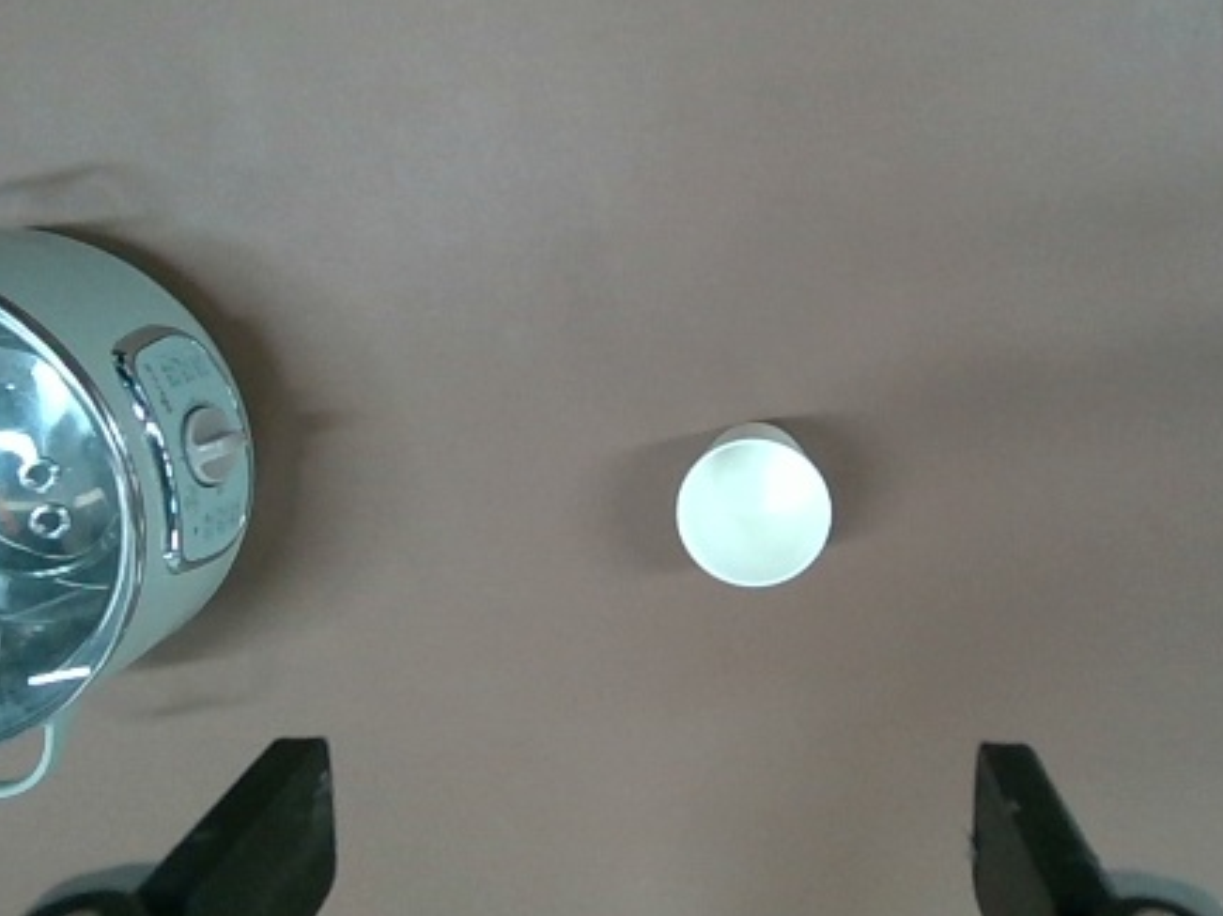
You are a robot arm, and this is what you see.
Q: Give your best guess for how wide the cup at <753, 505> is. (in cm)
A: 7.5
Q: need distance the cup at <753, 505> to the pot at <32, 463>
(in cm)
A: 35.4
